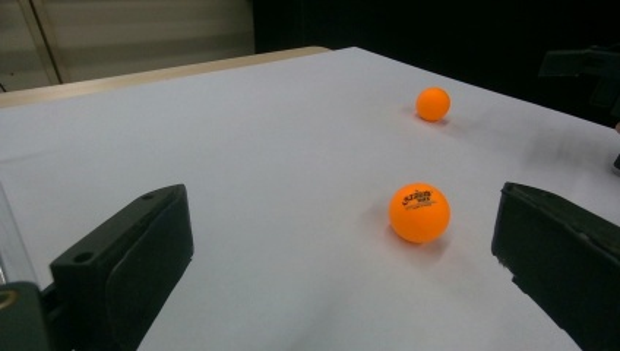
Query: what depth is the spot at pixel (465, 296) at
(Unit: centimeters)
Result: The spot at pixel (465, 296) has a depth from the camera of 19 centimeters.
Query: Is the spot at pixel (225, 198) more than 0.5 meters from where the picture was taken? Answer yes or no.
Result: No
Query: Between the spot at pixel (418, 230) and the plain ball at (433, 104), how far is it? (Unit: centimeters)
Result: The plain ball at (433, 104) and the spot at pixel (418, 230) sit about 22 centimeters from each other.
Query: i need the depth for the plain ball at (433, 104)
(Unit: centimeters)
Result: The plain ball at (433, 104) has a depth from the camera of 37 centimeters.
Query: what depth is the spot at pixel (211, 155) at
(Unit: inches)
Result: The spot at pixel (211, 155) has a depth from the camera of 11 inches.
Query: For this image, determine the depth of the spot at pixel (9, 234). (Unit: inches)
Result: The spot at pixel (9, 234) appears at a camera distance of 7 inches.
